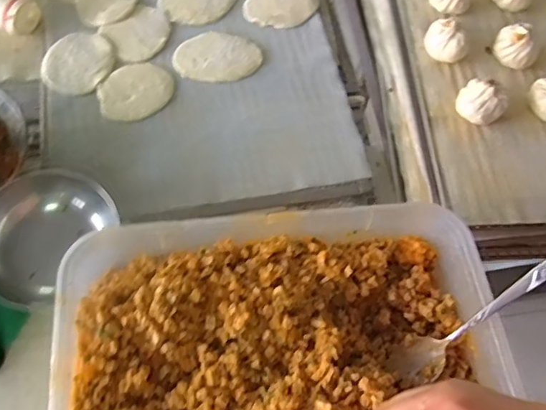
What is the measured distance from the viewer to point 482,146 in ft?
2.105

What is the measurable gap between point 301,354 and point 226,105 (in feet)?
1.175

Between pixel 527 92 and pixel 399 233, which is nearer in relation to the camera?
pixel 399 233

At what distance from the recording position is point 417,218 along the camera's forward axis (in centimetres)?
52.1

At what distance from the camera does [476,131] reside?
0.648 meters

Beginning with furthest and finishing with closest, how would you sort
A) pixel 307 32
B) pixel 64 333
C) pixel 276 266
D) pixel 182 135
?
pixel 307 32 → pixel 182 135 → pixel 276 266 → pixel 64 333

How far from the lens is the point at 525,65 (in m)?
0.692

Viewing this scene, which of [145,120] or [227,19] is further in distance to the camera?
[227,19]

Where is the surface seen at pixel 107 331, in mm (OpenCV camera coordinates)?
(-141, 107, 446)

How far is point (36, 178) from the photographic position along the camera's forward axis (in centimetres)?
54.1

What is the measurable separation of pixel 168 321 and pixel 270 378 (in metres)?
0.102

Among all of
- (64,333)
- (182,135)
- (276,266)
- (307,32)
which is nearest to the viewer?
(64,333)

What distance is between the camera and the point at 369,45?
0.815m

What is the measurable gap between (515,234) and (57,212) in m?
0.520

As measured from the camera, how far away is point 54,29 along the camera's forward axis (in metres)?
0.737

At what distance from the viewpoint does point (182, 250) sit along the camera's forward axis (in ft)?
1.664

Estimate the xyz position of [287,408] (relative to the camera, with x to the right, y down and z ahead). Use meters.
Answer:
(0.012, 0.166, 0.431)

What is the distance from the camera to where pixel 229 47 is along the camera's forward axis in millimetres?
733

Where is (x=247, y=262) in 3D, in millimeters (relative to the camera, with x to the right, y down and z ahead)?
(-24, 55, 501)

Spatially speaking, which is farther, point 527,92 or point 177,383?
point 527,92

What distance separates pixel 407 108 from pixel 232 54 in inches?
9.87

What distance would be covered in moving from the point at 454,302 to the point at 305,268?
151 millimetres

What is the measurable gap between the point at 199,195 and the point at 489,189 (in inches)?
13.54
